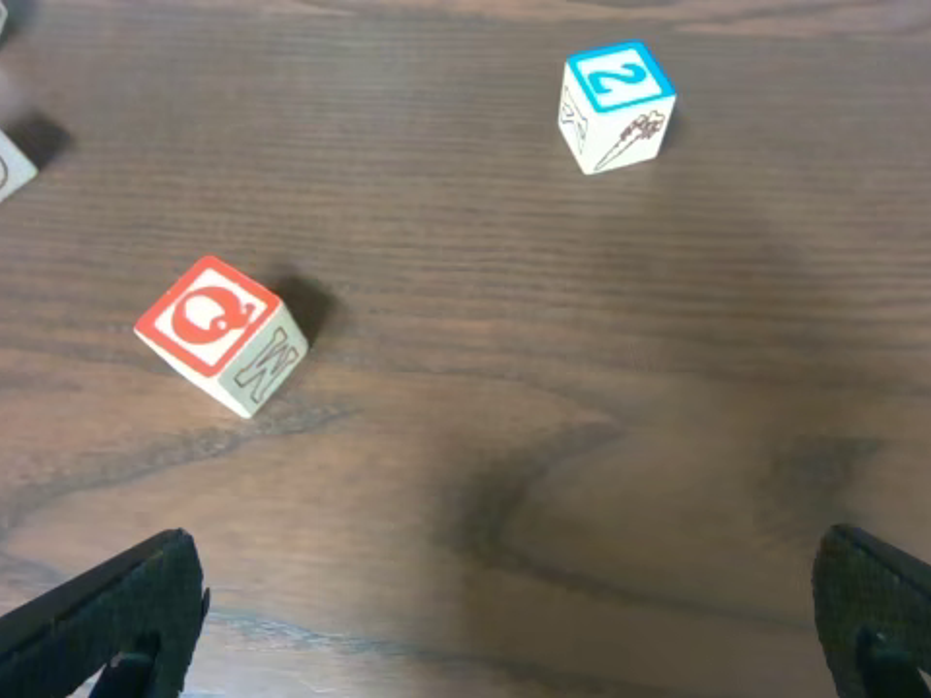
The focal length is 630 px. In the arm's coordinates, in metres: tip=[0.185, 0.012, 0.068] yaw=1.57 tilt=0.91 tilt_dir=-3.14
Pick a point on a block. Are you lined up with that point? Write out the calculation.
Block: at (617, 95)
Spot straight below the gripper: (498, 620)
Gap right in the picture ~ 0.039 m
Gap up in the picture ~ 0.157 m
Picture right, in the arm's axes = (cos(yaw), sin(yaw)) = (cos(1.57), sin(1.57)) = (0.001, 1.000)
Picture up, in the arm's axes = (-sin(yaw), cos(yaw)) = (-1.000, 0.001)
Move = gap right * picture right + gap up * picture up = 0.039 * (0.001, 1.000) + 0.157 * (-1.000, 0.001) = (-0.157, 0.039) m
Goal = tip + move = (0.185, 0.012) + (-0.157, 0.039) = (0.028, 0.051) m
Distance to move = sqrt((-0.157)**2 + 0.039**2) = 0.162 m
Lined up (within 0.02 m)? 0.162 >= 0.02, so no
